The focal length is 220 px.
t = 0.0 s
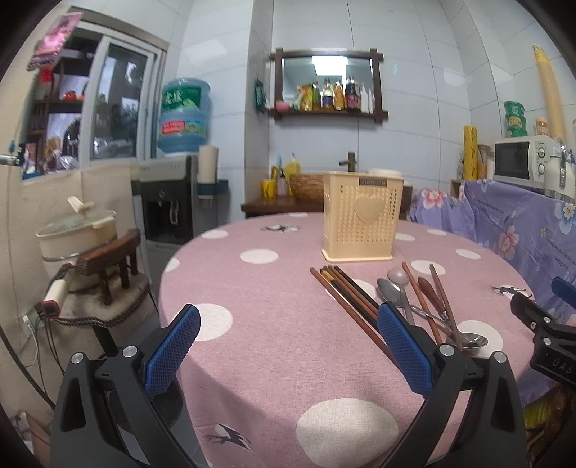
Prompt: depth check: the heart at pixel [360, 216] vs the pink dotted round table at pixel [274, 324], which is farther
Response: heart

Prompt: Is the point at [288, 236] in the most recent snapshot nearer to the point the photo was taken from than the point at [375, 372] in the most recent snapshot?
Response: no

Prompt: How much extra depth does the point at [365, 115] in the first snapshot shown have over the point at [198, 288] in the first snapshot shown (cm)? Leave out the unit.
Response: 85.7

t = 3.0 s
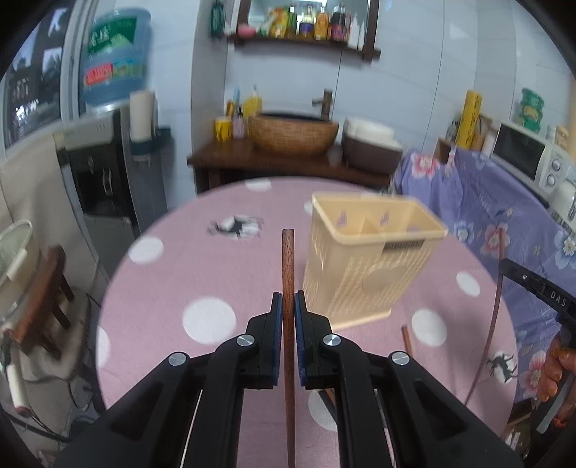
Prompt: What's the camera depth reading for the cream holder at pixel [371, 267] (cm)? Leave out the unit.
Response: 19.2

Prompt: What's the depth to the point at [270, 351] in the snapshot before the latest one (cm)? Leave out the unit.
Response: 18.3

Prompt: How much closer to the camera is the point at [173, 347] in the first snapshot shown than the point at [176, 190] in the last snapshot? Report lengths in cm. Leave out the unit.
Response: 82.2

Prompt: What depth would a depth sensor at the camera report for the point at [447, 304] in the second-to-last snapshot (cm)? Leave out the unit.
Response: 22.4

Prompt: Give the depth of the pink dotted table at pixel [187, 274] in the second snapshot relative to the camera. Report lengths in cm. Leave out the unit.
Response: 31.2

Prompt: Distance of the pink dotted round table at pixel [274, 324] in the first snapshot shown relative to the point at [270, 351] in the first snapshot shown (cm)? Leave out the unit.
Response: 4.1

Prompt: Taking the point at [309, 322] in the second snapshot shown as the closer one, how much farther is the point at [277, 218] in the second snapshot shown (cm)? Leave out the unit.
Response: 36.3

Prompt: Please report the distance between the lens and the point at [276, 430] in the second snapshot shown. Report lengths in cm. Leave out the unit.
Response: 16.1

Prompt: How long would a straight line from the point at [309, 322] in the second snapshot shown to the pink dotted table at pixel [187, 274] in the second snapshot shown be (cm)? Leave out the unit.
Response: 27.7

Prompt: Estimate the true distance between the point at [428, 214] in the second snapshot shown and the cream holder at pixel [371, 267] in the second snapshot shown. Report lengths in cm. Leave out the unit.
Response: 10.7

